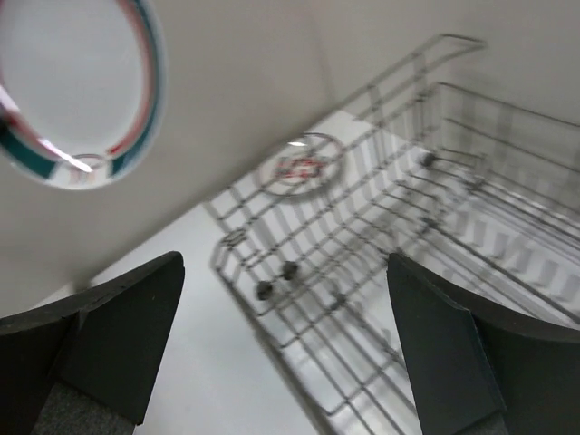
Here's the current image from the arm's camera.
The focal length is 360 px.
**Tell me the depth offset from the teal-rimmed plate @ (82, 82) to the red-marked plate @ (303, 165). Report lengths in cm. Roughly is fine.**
about 48 cm

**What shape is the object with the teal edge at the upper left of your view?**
It is round, with part of it cut off by the edge of the view.

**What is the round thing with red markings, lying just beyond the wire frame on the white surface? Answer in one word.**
Plate

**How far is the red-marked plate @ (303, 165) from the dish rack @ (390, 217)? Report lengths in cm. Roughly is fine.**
about 25 cm

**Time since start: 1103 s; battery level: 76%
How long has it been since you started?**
1103 s

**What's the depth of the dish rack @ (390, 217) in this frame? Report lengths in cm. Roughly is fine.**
about 63 cm

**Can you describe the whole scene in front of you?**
A wire dish rack stands on a white surface against a plain greyish background. A round plate with red markings lies beyond the rack, and part of another plate with a teal rim is close to you at the upper left. Two dark gripper fingers show at the bottom of the view.

